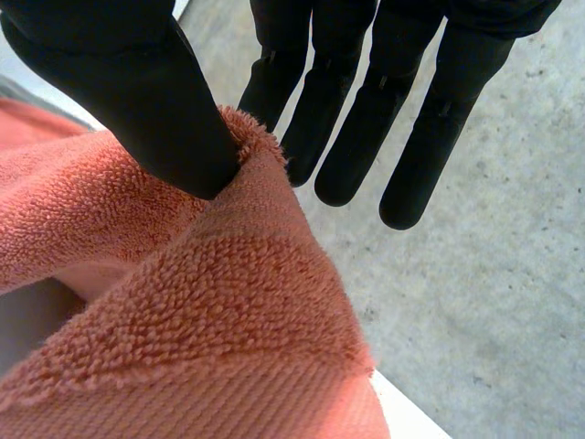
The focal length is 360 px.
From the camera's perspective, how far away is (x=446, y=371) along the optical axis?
615 millimetres

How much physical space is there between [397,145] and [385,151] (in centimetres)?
2.3

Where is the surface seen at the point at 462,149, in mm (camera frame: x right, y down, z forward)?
(301, -116, 621)

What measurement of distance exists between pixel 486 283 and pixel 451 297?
0.203 ft

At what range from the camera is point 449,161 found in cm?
63.1

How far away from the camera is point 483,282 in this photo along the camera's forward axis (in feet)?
1.958

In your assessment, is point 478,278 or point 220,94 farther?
point 220,94

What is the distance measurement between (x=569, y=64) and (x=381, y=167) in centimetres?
32.5

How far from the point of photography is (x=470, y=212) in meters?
0.610

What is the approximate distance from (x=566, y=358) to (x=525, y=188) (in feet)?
0.877

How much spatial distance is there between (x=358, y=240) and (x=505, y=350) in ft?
0.981

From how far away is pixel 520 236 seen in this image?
1.894 feet

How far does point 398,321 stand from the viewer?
2.138 ft

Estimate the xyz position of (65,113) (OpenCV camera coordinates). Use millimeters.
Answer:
(-425, -195, 678)

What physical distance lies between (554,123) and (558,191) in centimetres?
10.9

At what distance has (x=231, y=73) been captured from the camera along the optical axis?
0.829 metres

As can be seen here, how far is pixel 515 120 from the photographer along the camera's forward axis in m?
0.587

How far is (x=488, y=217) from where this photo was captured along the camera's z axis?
0.597m

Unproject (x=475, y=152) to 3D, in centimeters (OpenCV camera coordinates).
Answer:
(31.8, -11.0, 61.1)

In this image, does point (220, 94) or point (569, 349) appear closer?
point (569, 349)
